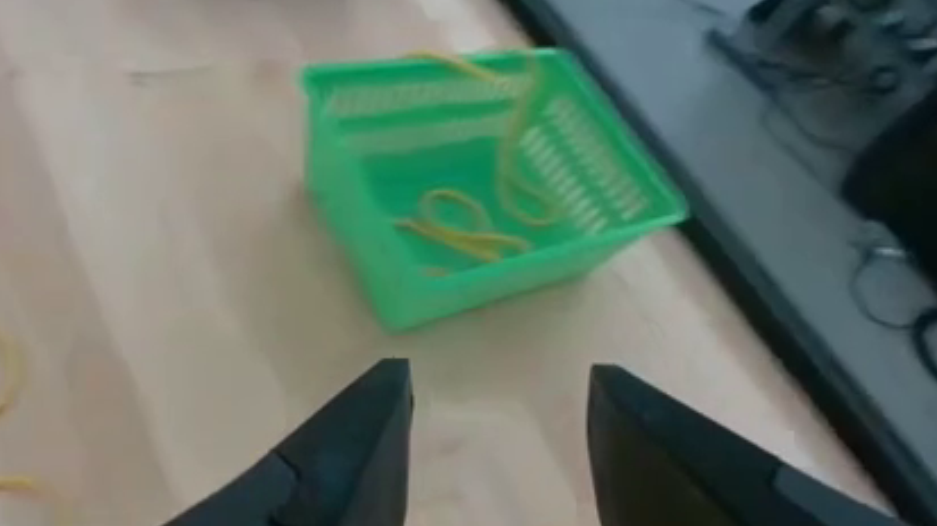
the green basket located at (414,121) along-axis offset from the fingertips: 0.26 m.
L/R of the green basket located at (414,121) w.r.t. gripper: Left.
